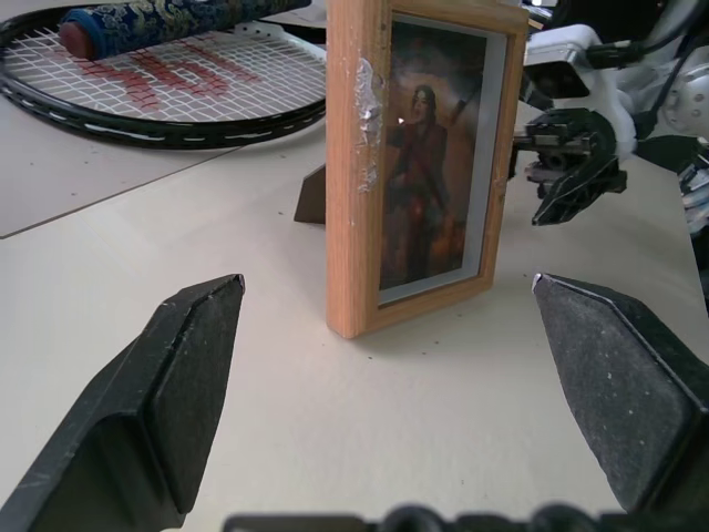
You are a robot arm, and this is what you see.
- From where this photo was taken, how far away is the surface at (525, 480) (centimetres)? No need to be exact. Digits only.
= 19
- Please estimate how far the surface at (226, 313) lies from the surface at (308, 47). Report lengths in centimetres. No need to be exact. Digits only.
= 45
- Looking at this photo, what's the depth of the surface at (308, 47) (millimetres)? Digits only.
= 466
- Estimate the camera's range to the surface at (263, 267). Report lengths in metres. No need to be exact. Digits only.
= 0.24
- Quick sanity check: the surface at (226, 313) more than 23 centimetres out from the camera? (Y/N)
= N
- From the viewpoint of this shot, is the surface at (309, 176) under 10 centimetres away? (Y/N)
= N
